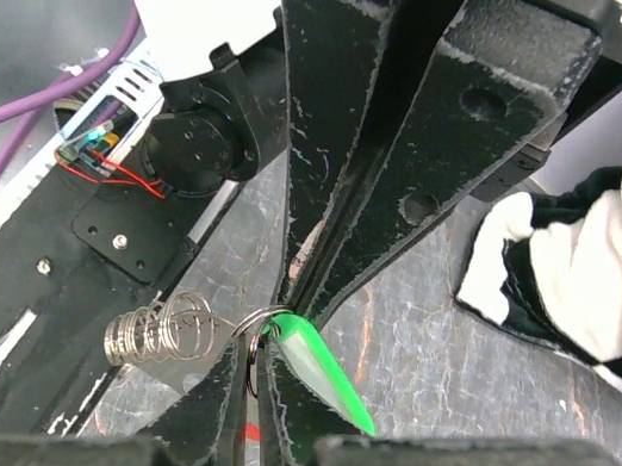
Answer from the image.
Which way must you shift to be aligned with the black-and-white checked cushion seen at (615, 274): left or right?
right
tcp to the black-and-white checked cushion seen at (615, 274) along the approach axis, how far
In cm, please.
20.0 cm
